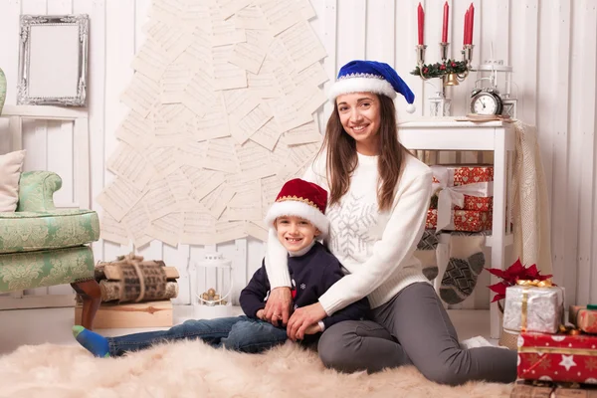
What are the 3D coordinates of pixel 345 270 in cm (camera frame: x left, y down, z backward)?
(-14, 21, -226)

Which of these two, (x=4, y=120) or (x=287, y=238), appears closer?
(x=287, y=238)

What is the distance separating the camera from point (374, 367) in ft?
6.76

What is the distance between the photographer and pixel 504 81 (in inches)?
129

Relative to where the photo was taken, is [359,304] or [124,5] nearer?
[359,304]

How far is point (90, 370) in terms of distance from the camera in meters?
1.99

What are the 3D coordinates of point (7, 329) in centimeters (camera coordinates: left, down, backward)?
(109, 49, -287)

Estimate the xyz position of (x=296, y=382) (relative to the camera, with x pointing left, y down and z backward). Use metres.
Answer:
(0.01, 0.46, -1.92)

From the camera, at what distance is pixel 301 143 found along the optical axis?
3.32m

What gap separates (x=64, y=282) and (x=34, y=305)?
797 mm

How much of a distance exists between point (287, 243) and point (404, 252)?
0.35 m

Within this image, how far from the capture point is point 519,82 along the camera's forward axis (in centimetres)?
329

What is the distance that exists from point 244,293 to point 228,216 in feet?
3.45

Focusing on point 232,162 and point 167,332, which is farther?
point 232,162

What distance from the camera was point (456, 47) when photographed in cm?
330

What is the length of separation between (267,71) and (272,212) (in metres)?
1.19

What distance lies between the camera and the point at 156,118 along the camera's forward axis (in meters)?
3.33

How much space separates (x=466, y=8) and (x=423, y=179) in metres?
1.35

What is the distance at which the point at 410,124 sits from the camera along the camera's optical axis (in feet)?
9.21

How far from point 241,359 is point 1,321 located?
1379 mm

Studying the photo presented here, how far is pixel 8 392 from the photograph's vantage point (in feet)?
6.01
